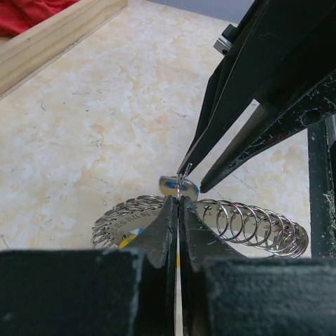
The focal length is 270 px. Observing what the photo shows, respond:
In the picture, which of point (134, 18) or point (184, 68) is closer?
point (184, 68)

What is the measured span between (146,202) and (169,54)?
1.325 ft

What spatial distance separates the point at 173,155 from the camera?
0.339 m

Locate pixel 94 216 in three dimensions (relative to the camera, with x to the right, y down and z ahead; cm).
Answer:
(-7.4, 4.9, 27.7)

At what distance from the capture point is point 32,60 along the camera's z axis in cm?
39.7

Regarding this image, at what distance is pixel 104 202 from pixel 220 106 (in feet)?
0.610

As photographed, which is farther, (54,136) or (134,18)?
(134,18)

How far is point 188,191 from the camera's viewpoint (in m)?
0.147

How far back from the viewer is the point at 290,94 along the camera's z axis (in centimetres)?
13.1

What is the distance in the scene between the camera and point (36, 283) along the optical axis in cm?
3.2

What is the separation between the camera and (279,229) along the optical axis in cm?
14.4

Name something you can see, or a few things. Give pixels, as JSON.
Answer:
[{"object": "keyring", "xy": [251, 227]}]

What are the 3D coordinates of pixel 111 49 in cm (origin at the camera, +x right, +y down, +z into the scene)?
(-9.8, -20.7, 47.9)

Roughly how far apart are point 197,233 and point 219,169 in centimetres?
7.7

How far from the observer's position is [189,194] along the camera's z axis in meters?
0.148

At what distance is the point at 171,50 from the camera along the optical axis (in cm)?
50.1

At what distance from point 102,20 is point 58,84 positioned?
0.205m

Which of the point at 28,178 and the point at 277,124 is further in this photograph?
the point at 28,178
